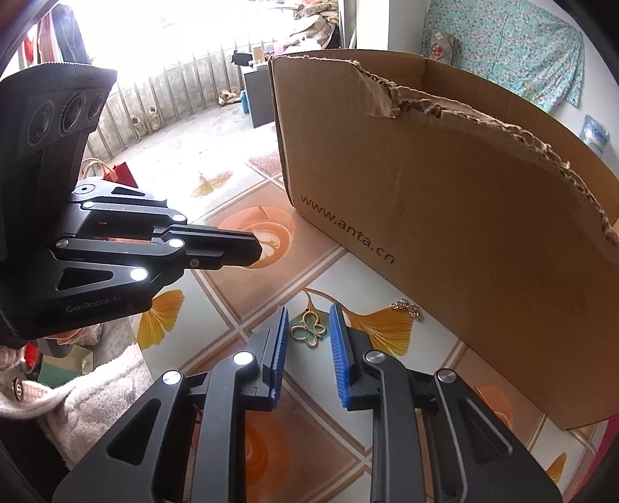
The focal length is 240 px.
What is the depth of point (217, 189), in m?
0.226
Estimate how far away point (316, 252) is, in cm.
17.3
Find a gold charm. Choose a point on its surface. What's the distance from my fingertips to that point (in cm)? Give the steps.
Where the fingertips would meet: at (308, 322), depth ~ 12.9 cm
Gold charm: at (314, 331), depth ~ 13.9 cm
Ahead = object depth - fingertip depth = 13.9 - 12.9 = 1.0 cm
Right of the fingertips ~ 0.4 cm
Down from the fingertips ~ 0.8 cm
Distance = sqrt(ahead**2 + right**2 + down**2) = sqrt(1.0**2 + 0.4**2 + 0.8**2) = 1.3 cm
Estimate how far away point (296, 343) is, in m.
0.135
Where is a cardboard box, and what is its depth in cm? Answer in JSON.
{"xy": [491, 222], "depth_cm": 7.0}
